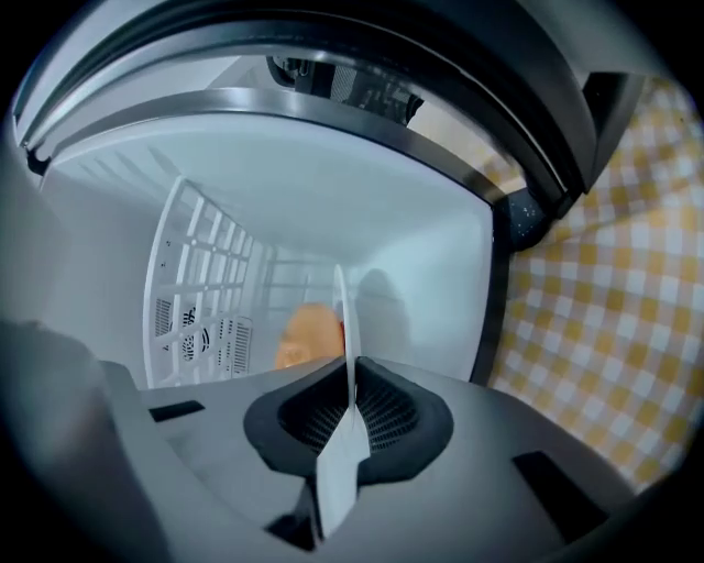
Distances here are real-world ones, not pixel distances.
Can you estimate how far point (474, 379) is from point (284, 246)?
Answer: 25.8 centimetres
Can you estimate how far point (254, 285) is from point (361, 225)?
Answer: 20.3 centimetres
Can you estimate how far point (213, 295) is from point (407, 261)?
Answer: 18.9 centimetres
Along the viewing direction, how far away is point (485, 293)?
Answer: 6.8 centimetres
